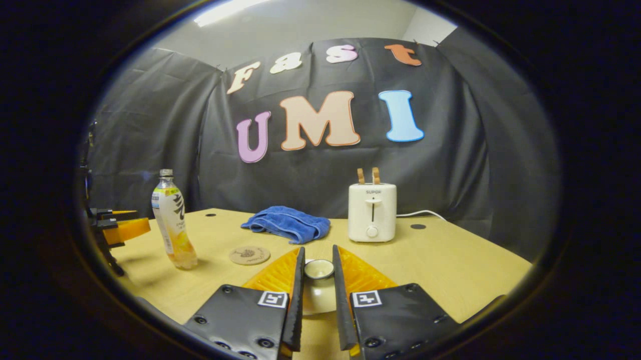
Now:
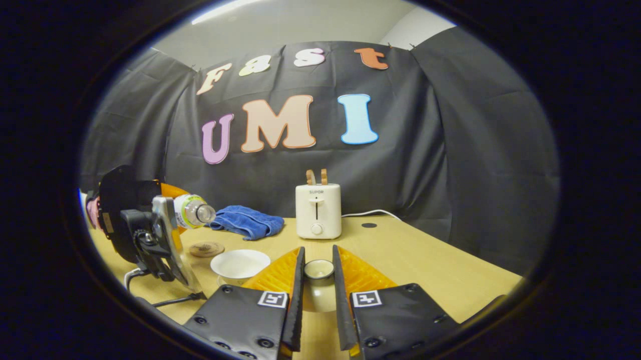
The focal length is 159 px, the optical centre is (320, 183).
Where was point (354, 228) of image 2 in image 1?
[404, 229]
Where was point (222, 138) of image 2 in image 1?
[259, 136]
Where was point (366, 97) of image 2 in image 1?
[407, 93]
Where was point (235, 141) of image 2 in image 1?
[274, 139]
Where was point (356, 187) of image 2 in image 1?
[405, 187]
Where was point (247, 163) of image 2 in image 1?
[287, 161]
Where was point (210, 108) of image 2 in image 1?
[243, 106]
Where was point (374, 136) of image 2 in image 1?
[420, 133]
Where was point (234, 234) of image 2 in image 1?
[278, 237]
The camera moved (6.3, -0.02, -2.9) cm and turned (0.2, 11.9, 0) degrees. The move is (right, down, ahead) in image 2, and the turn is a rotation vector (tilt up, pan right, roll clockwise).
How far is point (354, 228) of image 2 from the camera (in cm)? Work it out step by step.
Match in image 1: (404, 229)
Lens distortion: too large to triangulate
Depth by eye ~ 55.0 cm
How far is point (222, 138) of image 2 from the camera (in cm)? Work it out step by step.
Match in image 1: (259, 136)
Lens distortion: too large to triangulate
Depth by eye ~ 78.5 cm
